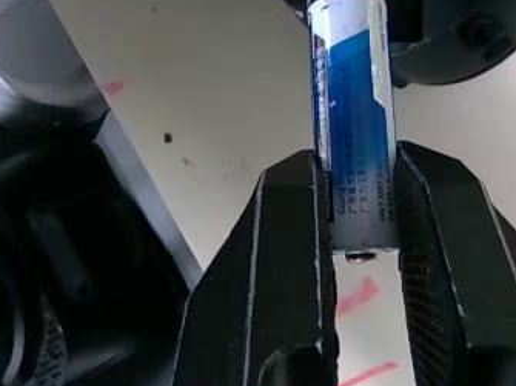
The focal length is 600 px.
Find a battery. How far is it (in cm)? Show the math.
Position in the image: (351, 117)
Edges: (312, 110), (391, 105)
Span in the image = √((391 − 312)² + (110 − 105)²) = 79 px
True span ≈ 1.2 cm
Depth = focal length × true span ÷ span in the image = 600 × 1.2 ÷ 79 = 9.1 cm
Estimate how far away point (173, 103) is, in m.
0.186
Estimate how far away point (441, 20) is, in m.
0.134
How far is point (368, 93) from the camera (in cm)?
9.1
